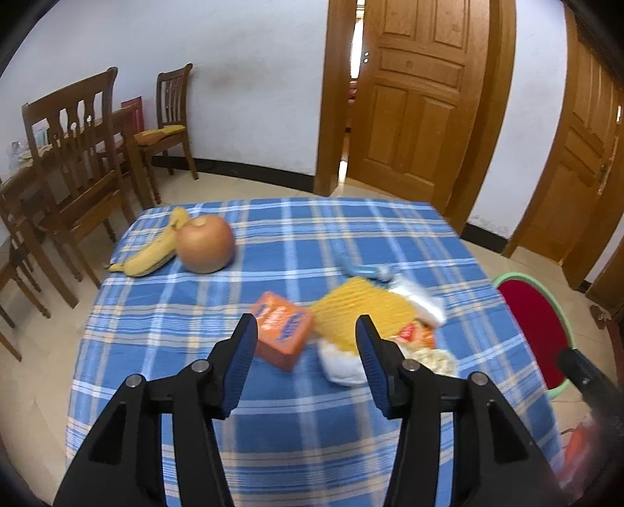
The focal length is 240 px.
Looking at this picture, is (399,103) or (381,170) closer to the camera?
(399,103)

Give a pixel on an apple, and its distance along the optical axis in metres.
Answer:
(205,243), 0.240 metres

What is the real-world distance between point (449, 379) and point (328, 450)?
139 mm

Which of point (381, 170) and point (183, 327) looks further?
point (381, 170)

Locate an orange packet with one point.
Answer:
(418, 335)

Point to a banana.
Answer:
(153, 250)

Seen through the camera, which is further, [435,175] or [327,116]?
[435,175]

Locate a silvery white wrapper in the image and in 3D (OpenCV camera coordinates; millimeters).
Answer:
[420, 298], at (110, 40, 218)

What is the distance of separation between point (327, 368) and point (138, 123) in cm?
232.9

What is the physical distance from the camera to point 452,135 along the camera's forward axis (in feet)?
3.69

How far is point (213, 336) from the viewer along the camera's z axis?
0.704 feet

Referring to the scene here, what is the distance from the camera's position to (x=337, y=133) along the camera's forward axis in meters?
1.28

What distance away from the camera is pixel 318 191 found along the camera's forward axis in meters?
1.51

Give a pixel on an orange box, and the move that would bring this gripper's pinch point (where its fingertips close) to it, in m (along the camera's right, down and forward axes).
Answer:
(280, 327), offset (-0.022, 0.019, 0.052)

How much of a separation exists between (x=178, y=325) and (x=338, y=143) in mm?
1423

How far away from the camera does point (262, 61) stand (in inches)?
40.71

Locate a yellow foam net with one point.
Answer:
[362, 308]

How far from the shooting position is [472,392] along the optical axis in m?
0.06

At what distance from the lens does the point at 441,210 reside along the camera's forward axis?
144.2 centimetres

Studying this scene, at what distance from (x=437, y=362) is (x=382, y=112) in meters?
1.59

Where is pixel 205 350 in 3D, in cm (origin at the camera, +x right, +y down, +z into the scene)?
(-9.9, 8.8, 20.2)

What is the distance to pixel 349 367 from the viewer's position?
16.1 centimetres

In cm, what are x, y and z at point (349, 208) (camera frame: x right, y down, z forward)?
(6.8, -8.4, 39.8)
